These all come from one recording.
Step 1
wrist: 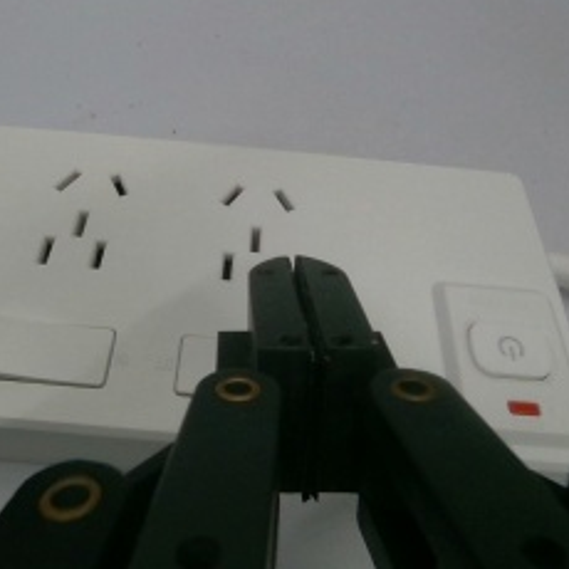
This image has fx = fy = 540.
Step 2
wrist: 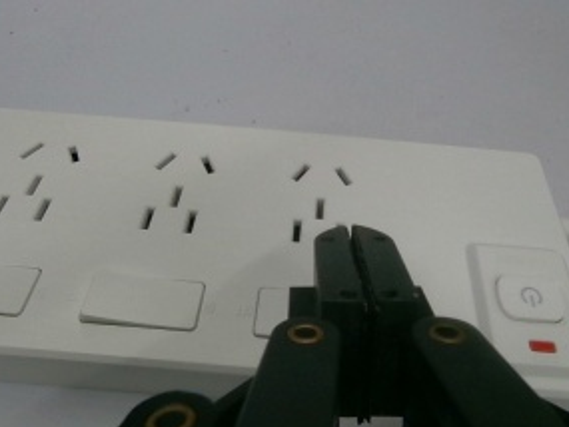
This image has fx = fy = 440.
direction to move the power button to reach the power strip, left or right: left
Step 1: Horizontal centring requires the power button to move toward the left.
